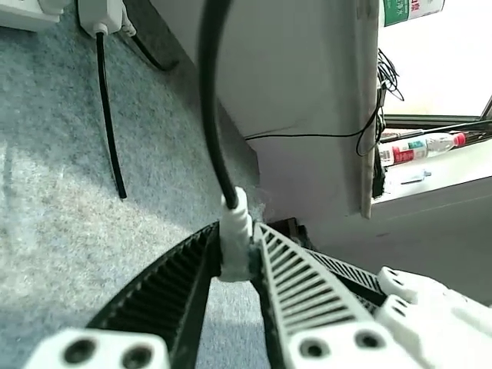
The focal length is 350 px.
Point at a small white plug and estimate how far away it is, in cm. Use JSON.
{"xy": [236, 223], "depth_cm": 11.9}
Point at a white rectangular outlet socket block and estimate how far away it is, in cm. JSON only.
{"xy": [21, 14], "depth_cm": 20.9}
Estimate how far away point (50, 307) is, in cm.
19.2
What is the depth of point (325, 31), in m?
0.497
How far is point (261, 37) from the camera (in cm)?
49.9
